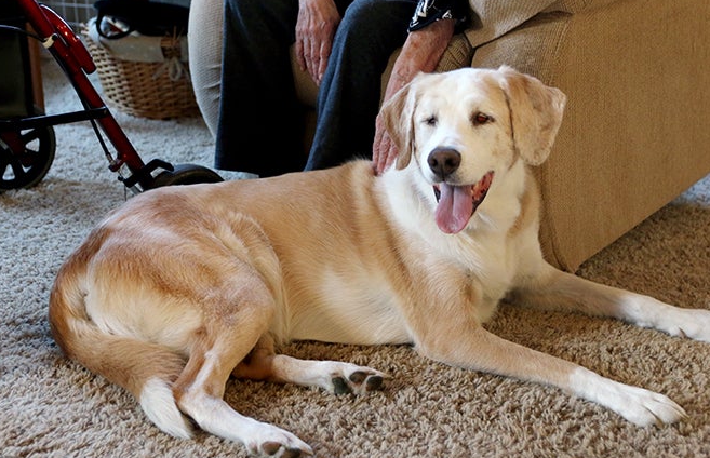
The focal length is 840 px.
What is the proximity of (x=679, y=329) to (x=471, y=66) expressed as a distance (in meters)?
0.69

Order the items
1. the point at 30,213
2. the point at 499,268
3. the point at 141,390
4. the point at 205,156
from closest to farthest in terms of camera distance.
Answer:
the point at 141,390
the point at 499,268
the point at 30,213
the point at 205,156

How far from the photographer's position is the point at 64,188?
2.52 m

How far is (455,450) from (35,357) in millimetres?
825

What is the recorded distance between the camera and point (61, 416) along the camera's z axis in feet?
4.68

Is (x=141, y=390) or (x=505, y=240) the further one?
(x=505, y=240)

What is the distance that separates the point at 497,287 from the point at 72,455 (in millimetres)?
834

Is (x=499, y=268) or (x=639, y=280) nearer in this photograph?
(x=499, y=268)

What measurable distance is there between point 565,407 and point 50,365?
0.94m

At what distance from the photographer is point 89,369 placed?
151 centimetres

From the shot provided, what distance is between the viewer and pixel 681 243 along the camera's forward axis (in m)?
2.13

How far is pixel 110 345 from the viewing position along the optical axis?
1.44 meters

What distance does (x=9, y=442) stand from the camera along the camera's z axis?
136 cm

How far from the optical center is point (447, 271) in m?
1.59

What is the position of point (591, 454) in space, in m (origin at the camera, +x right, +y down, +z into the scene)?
(0.37, 0.35, 1.31)

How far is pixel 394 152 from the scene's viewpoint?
177 cm

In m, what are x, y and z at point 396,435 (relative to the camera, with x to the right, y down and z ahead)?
(0.07, 0.34, 1.37)

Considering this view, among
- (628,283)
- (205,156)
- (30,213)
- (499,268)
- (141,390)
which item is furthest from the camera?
(205,156)

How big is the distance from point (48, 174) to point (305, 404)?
1.54 m

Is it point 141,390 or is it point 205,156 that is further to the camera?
point 205,156

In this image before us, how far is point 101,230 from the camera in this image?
161 centimetres

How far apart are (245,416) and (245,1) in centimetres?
116

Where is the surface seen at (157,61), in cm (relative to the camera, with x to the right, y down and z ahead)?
(-73, -62, 308)
